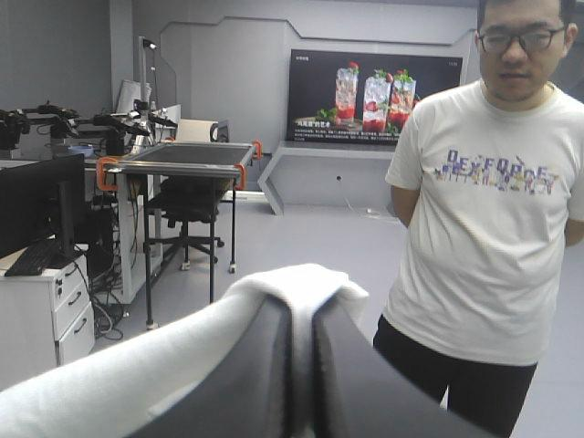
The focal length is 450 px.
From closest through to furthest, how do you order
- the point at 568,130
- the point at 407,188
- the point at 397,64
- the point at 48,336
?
1. the point at 568,130
2. the point at 407,188
3. the point at 48,336
4. the point at 397,64

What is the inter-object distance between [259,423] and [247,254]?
12.560 ft

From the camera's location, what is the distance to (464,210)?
1065 mm

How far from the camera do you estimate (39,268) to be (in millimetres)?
2007

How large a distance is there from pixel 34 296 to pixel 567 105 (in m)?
2.086

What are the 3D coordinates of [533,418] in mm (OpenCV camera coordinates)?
(1120, 1022, 2102)

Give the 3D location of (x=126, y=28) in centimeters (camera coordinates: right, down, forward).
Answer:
(-182.5, -187.2, 503.1)

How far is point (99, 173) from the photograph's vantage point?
246.8 centimetres

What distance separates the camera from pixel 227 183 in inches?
106.06

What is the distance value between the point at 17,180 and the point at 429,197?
67.44 inches

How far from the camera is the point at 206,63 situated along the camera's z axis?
5104 mm

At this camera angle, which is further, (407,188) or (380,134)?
(380,134)

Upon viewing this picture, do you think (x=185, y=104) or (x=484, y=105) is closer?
(x=484, y=105)

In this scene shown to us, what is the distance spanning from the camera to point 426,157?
3.759ft

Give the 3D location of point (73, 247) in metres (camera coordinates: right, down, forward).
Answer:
(-1.067, 0.245, 2.225)

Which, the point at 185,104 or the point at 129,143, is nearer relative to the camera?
the point at 129,143

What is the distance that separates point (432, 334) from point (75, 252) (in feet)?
5.886

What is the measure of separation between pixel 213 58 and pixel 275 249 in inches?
95.65

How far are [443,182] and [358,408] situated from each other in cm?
109.6

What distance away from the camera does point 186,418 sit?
0.064 m

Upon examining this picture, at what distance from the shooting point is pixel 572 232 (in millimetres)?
1057

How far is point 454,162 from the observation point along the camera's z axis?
108.0 cm

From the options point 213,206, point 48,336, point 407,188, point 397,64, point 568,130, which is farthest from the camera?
point 397,64
